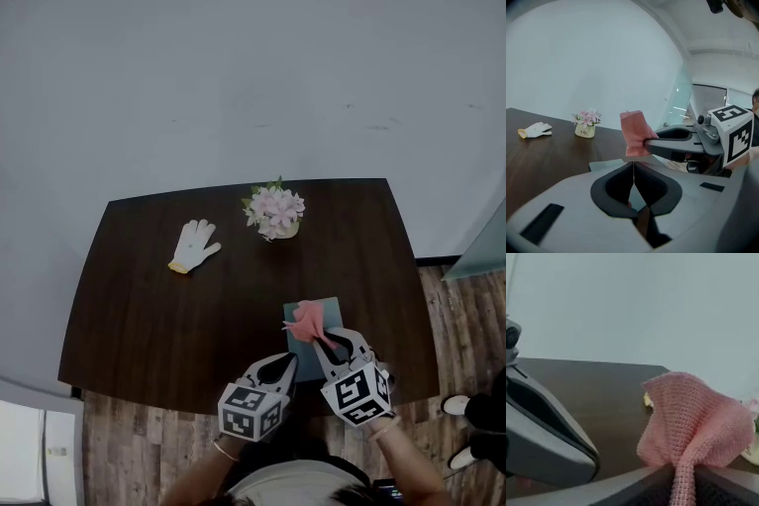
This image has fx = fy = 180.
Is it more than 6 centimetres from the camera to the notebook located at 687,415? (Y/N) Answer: Y
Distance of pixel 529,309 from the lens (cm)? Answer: 121.8 centimetres
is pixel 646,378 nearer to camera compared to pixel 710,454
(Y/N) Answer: N
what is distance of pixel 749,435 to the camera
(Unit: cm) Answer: 11.6 centimetres
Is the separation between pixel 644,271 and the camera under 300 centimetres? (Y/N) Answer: Y
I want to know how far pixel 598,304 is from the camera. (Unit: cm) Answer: 141.4 centimetres
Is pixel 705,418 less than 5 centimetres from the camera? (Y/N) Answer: N
